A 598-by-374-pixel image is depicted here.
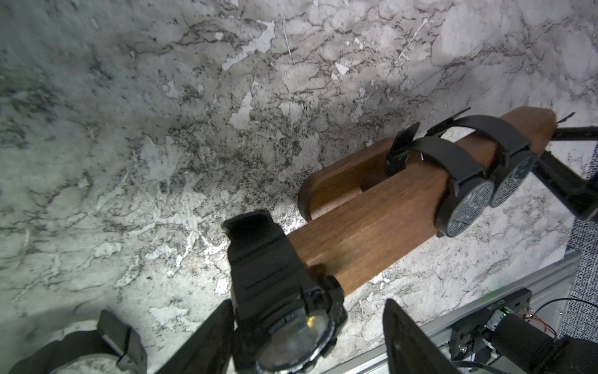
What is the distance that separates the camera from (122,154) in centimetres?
13.1

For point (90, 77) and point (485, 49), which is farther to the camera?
point (485, 49)

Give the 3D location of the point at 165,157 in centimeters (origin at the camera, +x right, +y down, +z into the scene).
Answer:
(-9.3, -2.1, 13.9)

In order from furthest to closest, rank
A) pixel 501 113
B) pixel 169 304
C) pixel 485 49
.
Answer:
pixel 501 113 > pixel 485 49 > pixel 169 304

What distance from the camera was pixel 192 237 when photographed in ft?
0.513

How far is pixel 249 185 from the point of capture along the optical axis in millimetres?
164

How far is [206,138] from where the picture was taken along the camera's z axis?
146 millimetres

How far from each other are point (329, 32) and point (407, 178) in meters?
0.122

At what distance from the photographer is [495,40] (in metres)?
0.225

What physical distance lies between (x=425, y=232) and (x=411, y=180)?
32mm

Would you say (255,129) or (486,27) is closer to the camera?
(255,129)

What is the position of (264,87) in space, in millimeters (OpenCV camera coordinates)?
(-29, -71, 152)

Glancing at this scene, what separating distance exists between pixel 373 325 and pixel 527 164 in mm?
215

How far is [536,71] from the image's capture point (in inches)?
10.31

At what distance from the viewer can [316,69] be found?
163 millimetres

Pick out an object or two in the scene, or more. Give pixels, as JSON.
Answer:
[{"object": "watch", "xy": [291, 330]}]

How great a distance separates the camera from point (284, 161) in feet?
0.556

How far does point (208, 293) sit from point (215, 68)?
0.520 ft
